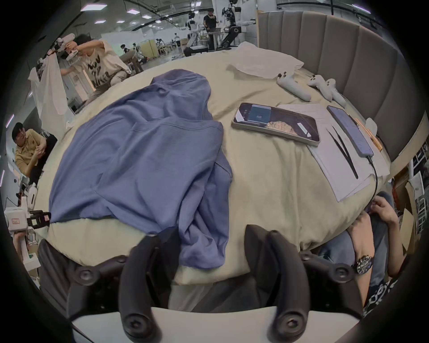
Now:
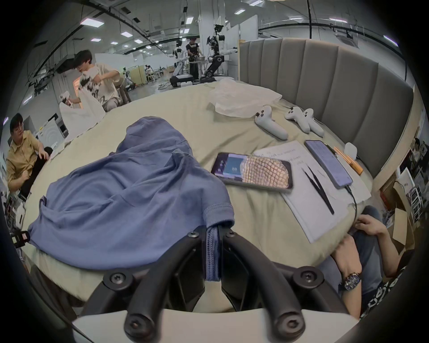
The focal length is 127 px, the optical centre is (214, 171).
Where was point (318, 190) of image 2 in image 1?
[342, 152]
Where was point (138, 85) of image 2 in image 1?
[150, 59]
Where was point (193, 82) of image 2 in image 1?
[209, 51]
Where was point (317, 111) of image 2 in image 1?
[339, 84]
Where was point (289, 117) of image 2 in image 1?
[311, 84]
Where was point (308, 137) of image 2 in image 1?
[330, 104]
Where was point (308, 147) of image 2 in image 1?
[331, 112]
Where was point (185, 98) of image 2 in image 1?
[202, 62]
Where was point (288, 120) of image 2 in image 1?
[310, 86]
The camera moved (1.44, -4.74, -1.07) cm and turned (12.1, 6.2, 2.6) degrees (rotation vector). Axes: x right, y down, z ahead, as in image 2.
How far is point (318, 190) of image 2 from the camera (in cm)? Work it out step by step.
Match in image 1: (342, 152)
Lens distortion: too large to triangulate
Depth ≈ 18.9 cm
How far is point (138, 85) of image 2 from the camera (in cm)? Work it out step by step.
Match in image 1: (150, 59)
Lens distortion: too large to triangulate
Depth ≈ 475.7 cm
